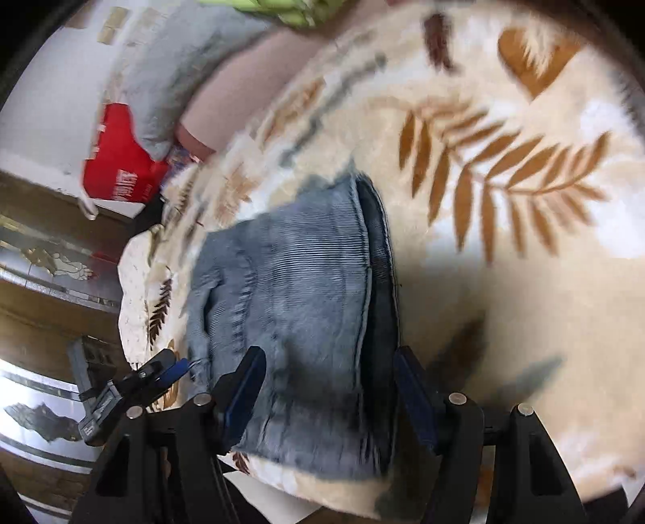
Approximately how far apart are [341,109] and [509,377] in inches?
11.12

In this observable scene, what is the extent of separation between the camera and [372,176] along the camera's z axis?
16.4 centimetres

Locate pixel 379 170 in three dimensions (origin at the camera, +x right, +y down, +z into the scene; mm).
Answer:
(37, -79, 159)

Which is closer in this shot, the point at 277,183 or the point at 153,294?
the point at 277,183

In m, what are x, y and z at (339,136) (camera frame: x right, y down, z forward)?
(0.013, -0.145, 0.215)

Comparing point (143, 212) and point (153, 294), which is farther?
point (143, 212)

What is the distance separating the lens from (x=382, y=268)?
0.461 feet

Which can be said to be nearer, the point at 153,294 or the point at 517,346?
the point at 517,346

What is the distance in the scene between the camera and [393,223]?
150 mm

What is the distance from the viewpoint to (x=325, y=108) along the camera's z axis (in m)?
0.255

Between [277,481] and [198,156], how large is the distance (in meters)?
0.830

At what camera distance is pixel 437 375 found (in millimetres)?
112

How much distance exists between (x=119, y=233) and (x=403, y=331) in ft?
5.140

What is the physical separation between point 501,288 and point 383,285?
6.6 cm

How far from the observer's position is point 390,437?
114 mm

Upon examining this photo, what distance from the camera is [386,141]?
0.152 meters

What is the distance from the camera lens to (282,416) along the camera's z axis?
14.1cm

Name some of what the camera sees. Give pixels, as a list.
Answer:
- red bag [117,169]
- pants [298,274]
- grey pillow [182,69]
